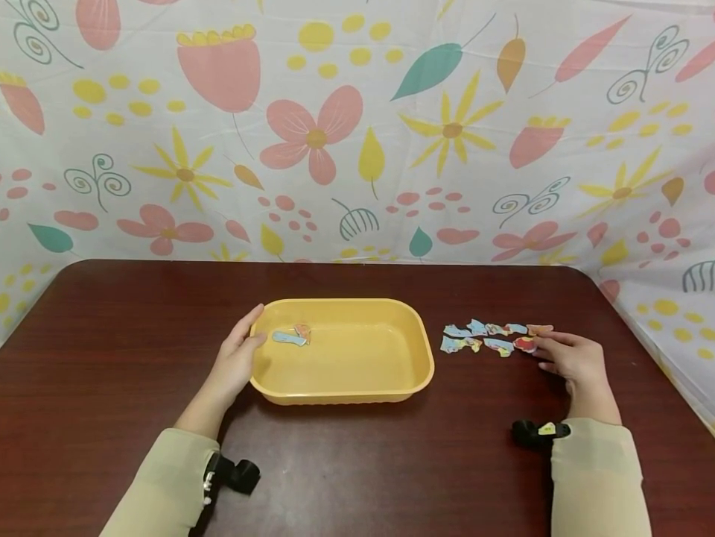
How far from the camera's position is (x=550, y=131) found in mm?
436

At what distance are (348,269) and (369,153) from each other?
0.282 m

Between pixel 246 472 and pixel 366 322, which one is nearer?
pixel 246 472

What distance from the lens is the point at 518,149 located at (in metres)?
0.464

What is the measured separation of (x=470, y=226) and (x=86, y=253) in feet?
2.242

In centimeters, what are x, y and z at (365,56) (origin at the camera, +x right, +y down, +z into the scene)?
(0.8, -25.7, 38.8)

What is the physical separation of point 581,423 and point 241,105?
57.2 centimetres

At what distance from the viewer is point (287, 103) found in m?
0.415

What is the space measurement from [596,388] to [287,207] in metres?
0.497

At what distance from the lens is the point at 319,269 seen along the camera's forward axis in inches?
27.00

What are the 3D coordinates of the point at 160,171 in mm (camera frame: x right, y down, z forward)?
(-274, -150, 479)

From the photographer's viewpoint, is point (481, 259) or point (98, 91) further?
point (481, 259)

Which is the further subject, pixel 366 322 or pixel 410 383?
pixel 366 322

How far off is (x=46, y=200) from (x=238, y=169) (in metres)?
0.328

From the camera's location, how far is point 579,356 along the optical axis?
1.604ft

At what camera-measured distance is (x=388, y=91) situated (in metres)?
0.419

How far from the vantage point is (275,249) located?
0.642m

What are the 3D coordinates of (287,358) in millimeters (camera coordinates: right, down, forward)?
(-105, 149, 523)

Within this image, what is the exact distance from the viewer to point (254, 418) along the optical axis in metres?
0.458

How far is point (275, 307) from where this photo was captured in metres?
0.523

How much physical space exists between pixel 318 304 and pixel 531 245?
0.400 metres

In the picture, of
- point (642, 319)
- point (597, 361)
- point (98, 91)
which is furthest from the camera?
point (642, 319)

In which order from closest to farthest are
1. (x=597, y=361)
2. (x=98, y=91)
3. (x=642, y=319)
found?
(x=98, y=91)
(x=597, y=361)
(x=642, y=319)
